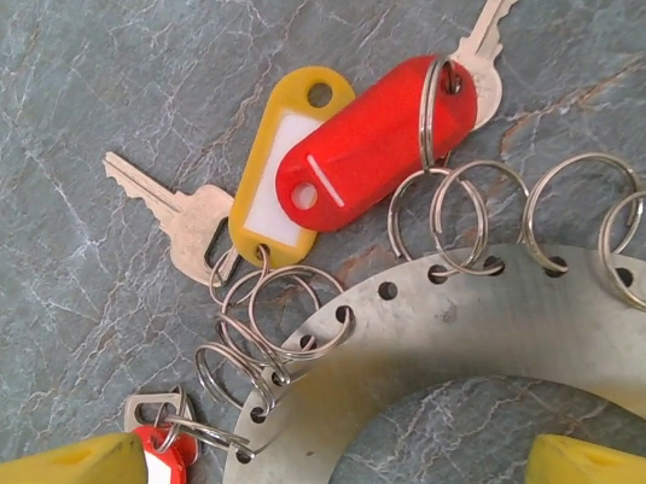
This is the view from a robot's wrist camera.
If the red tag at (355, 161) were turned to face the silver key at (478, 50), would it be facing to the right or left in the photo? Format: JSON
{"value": "right"}

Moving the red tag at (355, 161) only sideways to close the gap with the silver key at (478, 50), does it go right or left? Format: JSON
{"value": "right"}

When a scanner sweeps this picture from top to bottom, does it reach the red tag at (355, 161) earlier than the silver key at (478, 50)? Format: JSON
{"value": "no"}

